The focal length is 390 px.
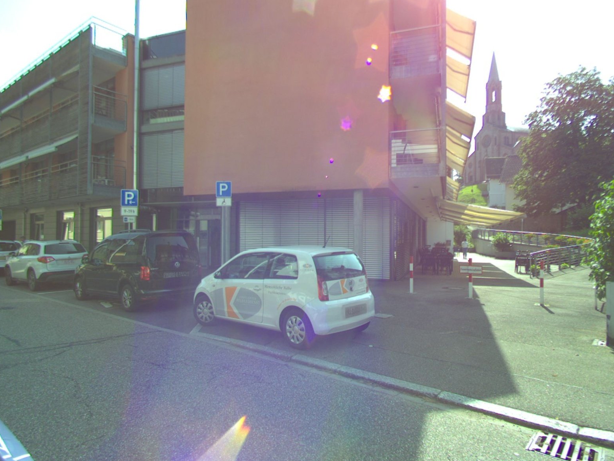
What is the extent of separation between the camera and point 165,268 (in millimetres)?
8872

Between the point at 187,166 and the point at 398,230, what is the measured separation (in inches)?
317

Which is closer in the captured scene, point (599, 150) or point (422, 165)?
point (422, 165)

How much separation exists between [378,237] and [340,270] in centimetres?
860

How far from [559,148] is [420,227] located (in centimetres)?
2052

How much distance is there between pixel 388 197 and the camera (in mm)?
14127

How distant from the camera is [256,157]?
42.9 feet

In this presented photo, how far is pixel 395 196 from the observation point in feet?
45.8

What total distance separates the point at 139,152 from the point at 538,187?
1398 inches

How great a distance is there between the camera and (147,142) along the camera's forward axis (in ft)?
58.6

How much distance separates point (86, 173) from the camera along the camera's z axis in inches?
653

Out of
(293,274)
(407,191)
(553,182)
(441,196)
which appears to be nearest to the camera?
(293,274)

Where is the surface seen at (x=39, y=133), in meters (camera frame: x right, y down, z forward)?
(-13.79, -4.85, 20.04)

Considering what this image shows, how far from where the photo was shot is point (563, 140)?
3960 cm

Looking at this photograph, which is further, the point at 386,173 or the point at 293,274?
the point at 386,173

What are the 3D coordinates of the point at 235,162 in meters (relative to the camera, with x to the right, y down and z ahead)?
(-2.43, -2.27, 13.35)

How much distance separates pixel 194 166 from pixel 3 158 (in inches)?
692

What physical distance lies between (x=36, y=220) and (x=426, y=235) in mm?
27950

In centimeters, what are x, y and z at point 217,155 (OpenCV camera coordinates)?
(-311, -252, 1360)

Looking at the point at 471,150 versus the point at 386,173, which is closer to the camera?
the point at 386,173

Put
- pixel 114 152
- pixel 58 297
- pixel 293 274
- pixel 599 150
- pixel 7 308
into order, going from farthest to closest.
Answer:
pixel 599 150
pixel 114 152
pixel 58 297
pixel 7 308
pixel 293 274

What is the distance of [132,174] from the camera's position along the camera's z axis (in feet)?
58.4

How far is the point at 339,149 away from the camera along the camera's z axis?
12.1 meters
